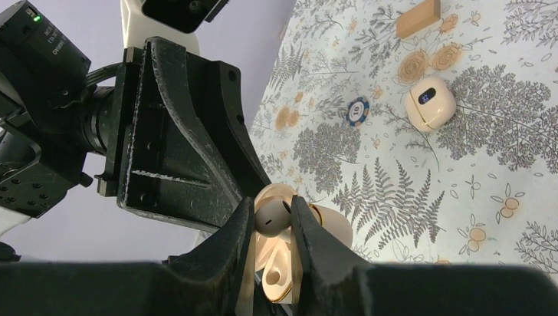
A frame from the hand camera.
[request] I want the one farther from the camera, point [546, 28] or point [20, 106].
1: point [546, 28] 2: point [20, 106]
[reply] 1: point [546, 28]
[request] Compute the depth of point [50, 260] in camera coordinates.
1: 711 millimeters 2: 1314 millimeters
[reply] 1: 711 millimeters
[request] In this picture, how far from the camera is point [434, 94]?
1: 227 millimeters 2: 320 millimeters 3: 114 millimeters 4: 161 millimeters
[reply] 2: 320 millimeters
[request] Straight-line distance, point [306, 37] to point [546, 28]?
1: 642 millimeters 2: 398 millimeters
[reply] 2: 398 millimeters
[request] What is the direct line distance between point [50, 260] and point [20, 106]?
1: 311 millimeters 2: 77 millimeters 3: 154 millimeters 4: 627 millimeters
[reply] 4: 627 millimeters
